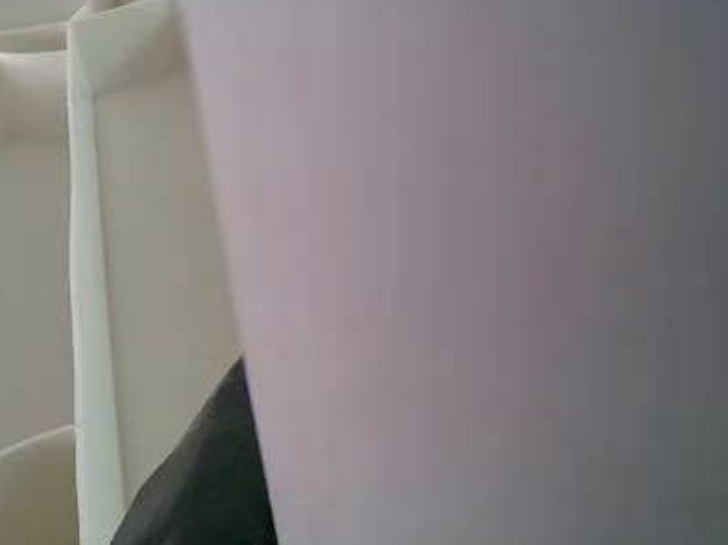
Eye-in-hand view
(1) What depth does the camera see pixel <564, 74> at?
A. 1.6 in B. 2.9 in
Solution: A. 1.6 in
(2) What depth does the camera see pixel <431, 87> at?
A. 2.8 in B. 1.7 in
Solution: B. 1.7 in
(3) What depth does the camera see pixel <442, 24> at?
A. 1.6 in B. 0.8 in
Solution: A. 1.6 in
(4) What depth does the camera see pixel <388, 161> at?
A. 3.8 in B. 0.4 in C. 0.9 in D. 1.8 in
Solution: D. 1.8 in
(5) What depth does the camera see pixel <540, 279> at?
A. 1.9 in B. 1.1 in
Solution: A. 1.9 in
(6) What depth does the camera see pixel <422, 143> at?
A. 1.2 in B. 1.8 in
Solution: B. 1.8 in
